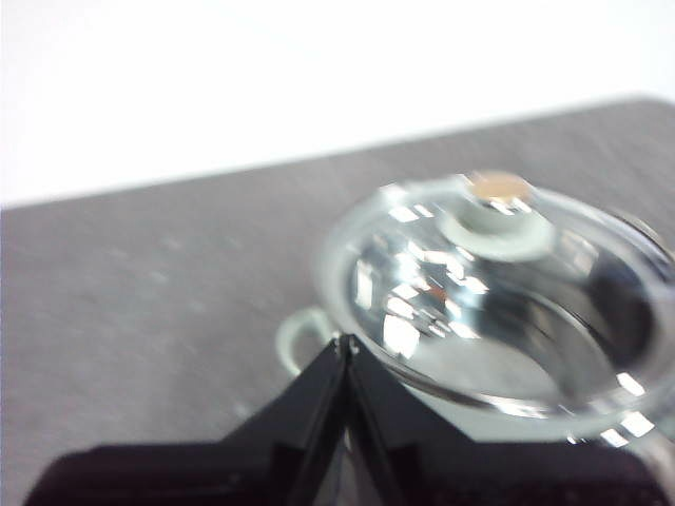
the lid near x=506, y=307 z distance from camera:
0.42 metres
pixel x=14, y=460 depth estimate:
0.38 metres
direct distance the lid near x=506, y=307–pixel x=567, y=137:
0.51 metres
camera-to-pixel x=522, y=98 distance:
0.92 metres
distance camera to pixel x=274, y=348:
0.46 metres
